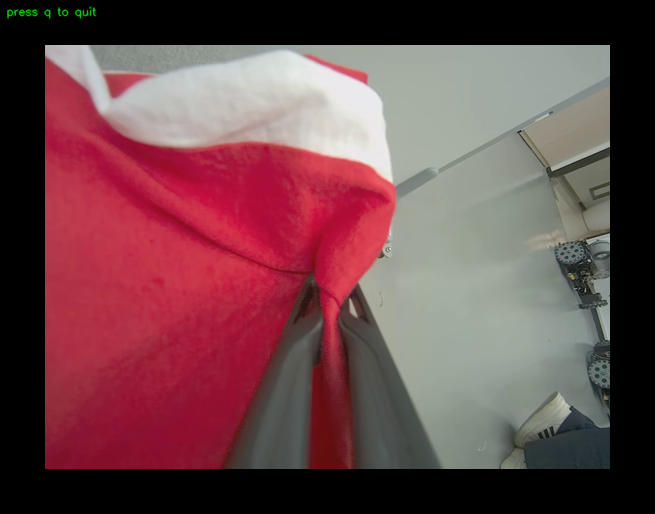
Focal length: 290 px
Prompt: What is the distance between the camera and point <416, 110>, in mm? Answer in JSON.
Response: {"estimate_mm": 611}

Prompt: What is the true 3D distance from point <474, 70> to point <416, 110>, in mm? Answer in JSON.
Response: {"estimate_mm": 124}

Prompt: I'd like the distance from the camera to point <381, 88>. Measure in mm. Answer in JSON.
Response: {"estimate_mm": 560}

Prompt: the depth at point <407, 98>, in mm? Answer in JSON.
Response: {"estimate_mm": 584}

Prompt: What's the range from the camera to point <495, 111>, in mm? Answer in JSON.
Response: {"estimate_mm": 611}

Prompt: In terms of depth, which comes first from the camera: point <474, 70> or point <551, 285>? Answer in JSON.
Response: {"estimate": "point <474, 70>"}

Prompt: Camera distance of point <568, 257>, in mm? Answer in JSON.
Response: {"estimate_mm": 2556}

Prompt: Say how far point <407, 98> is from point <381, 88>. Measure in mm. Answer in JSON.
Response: {"estimate_mm": 61}

